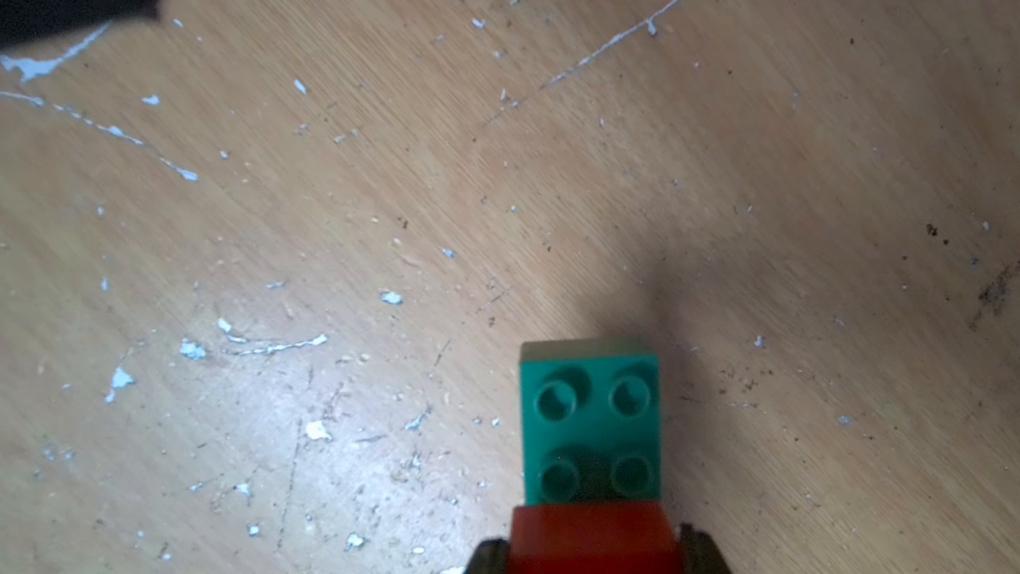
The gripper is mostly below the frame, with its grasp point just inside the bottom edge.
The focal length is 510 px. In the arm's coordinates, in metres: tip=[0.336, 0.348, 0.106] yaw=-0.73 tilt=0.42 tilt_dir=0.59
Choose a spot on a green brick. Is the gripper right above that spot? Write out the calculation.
Green brick: at (587, 422)
Where the gripper would land: (576, 568)
Error right in the picture ≈ 0.004 m
Error up in the picture ≈ 0.021 m
Picture right, in the arm's axes = (cos(yaw), sin(yaw)) = (cos(-0.73), sin(-0.73)) = (0.745, -0.667)
Picture up, in the arm's axes = (-sin(yaw), cos(yaw)) = (0.667, 0.745)
Move = error right * picture right + error up * picture up = 0.004 * (0.745, -0.667) + 0.021 * (0.667, 0.745) = (0.017, 0.013) m
Goal = tip + move = (0.336, 0.348) + (0.017, 0.013) = (0.353, 0.361) m
Length of the move = sqrt(0.017^2 + 0.013^2) = 0.021 m
Lined up (within 0.02 m)? 0.021 >= 0.02, so no
